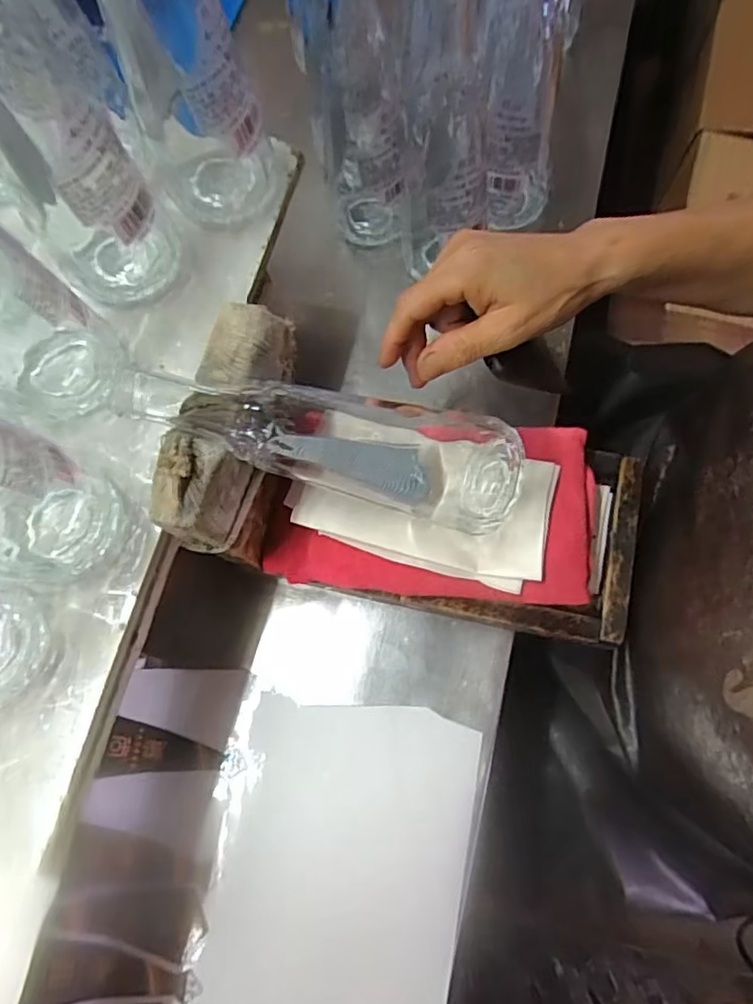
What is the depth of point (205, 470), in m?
0.299
